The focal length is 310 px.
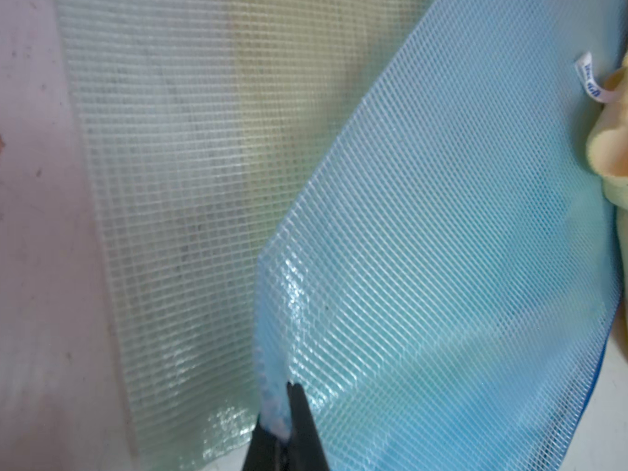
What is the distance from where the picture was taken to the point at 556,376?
201 mm

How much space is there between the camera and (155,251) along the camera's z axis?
0.091 metres

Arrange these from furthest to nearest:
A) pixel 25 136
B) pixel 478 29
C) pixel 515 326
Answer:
pixel 515 326
pixel 478 29
pixel 25 136

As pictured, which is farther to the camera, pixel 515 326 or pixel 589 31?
pixel 589 31

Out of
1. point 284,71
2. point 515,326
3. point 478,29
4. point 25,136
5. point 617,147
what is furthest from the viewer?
point 617,147

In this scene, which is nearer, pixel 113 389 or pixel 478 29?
pixel 113 389

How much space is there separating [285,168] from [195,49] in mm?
46

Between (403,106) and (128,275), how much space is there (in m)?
0.115

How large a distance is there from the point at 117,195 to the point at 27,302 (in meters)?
0.036

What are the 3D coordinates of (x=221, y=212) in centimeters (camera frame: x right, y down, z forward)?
(-3.1, -0.7, 10.0)

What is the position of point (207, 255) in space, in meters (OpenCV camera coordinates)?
(-0.036, 0.006, 0.099)

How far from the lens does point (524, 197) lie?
0.163 metres

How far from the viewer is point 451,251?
137 millimetres

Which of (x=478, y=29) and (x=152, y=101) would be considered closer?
(x=152, y=101)

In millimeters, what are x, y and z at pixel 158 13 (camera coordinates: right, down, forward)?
(-47, -63, 87)

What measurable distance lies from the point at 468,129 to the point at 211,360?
135mm

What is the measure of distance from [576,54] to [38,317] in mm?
269

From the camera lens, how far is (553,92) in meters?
0.174

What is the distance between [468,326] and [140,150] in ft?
0.480

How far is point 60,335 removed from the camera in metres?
0.080

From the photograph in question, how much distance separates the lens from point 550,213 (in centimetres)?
17.8

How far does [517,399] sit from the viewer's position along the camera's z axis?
0.177 meters

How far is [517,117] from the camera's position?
0.156 meters
